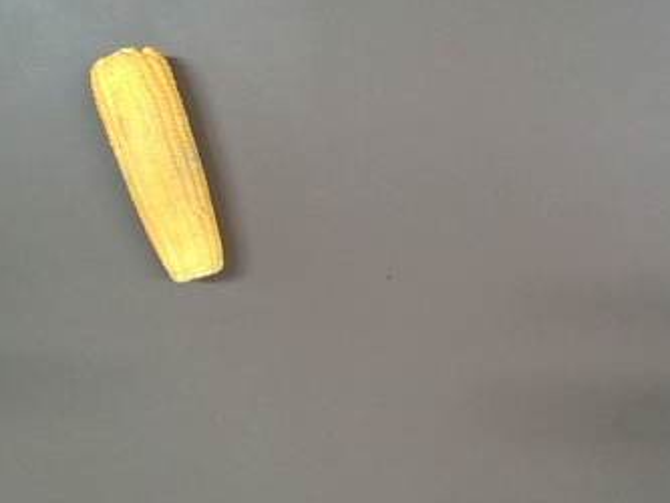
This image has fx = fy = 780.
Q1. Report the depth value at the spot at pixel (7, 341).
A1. 59 cm

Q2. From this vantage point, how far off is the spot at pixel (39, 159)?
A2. 57 cm

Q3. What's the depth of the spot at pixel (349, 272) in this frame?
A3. 56 cm

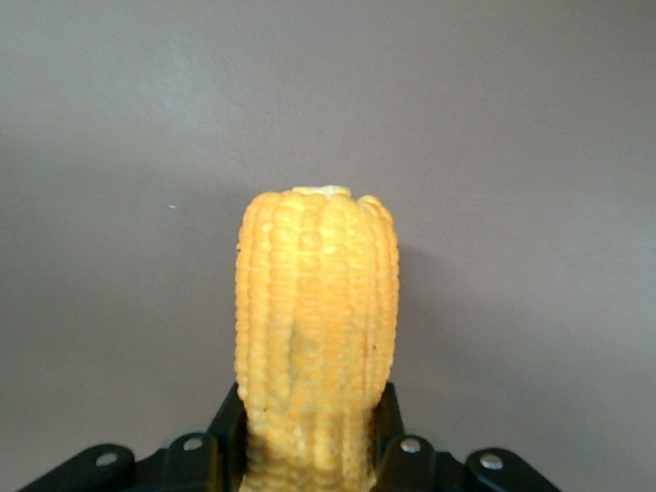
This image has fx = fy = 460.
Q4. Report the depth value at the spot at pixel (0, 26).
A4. 22 cm

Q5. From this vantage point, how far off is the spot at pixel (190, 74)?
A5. 22 cm

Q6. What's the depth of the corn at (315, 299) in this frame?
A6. 13 cm

